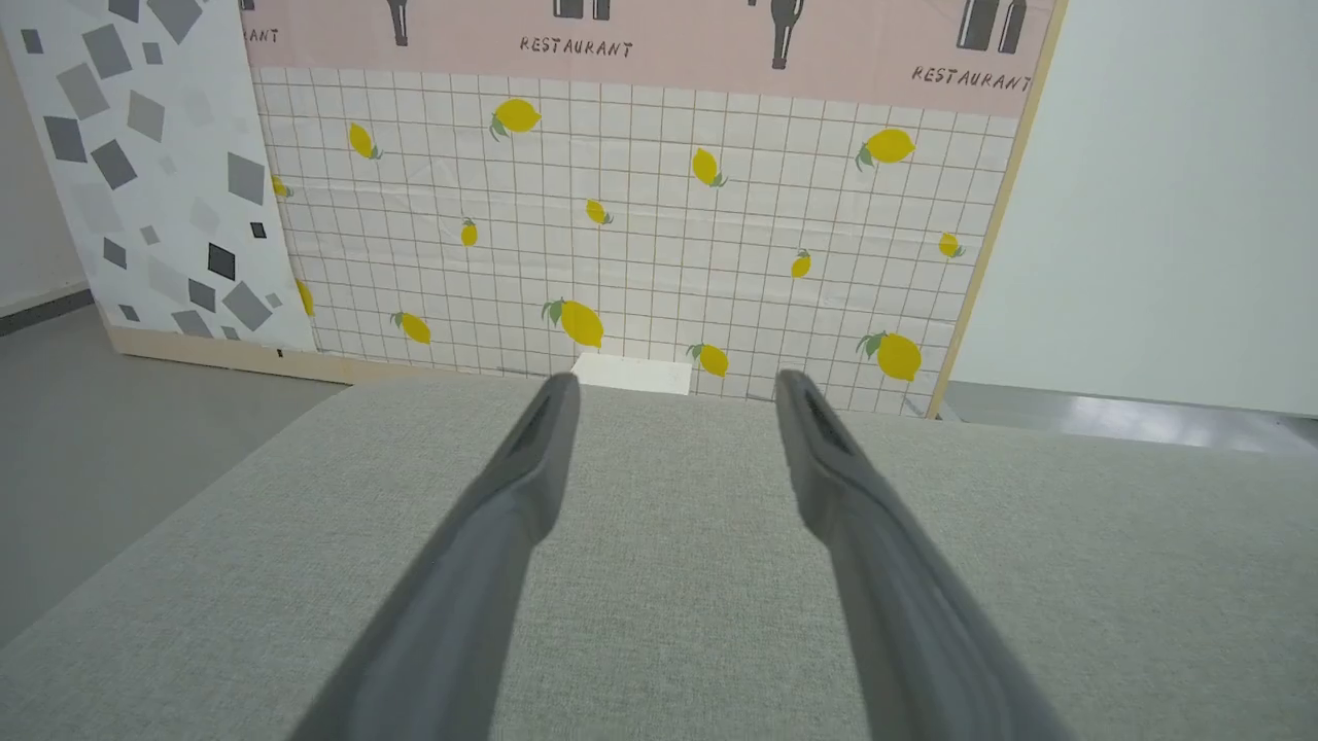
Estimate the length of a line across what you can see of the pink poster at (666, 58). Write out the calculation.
Real size ≈ 123.8 cm
Opposite edges: (250, 58), (1037, 58)
Size in the image = 1037 − 250 = 787 px
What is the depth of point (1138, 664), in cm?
22.6
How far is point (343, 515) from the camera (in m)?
0.306
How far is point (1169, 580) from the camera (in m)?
0.272
